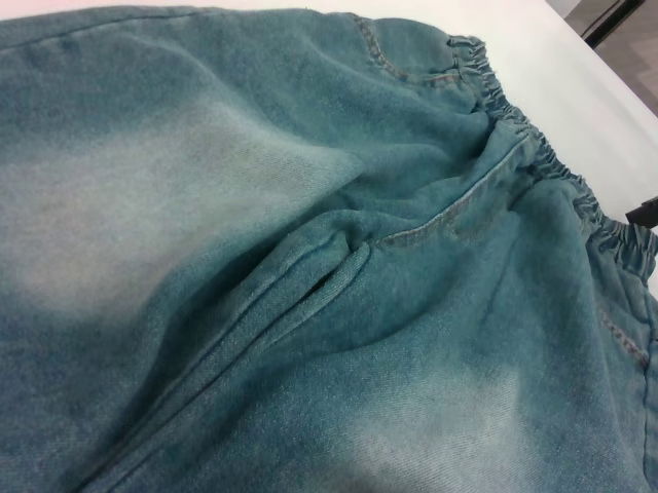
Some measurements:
Query: camera to the waist at <514, 114> distance pls
(Unit: cm) Format: JSON
Result: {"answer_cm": 46.6}
Query: For the log: distance between the waist at <514, 114> and the surface at <253, 189> (cm)? Format: JSON
Result: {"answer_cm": 25.8}
Query: How far does the shorts at <308, 266> lie from the point of view of this shot (cm)? Format: JSON
Result: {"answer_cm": 25.2}
Query: Does the surface at <343, 60> sit beyond the 100 cm mark from the camera? Format: JSON
Result: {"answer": false}
Query: Next: the surface at <613, 452> or the surface at <85, 199>, which is closer to the camera? Format: JSON
Result: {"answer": "surface at <85, 199>"}
Query: How far does the surface at <161, 115> lie from the point of view of this shot (cm)? Format: JSON
Result: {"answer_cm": 30.2}
Query: Is the surface at <253, 189> nearer to the camera than the surface at <182, 395>, or the other way round? Format: JSON
Result: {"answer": "surface at <182, 395>"}
Query: What is the distance between the camera and the surface at <657, 211> (cm)? Format: JSON
Result: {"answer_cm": 48.2}
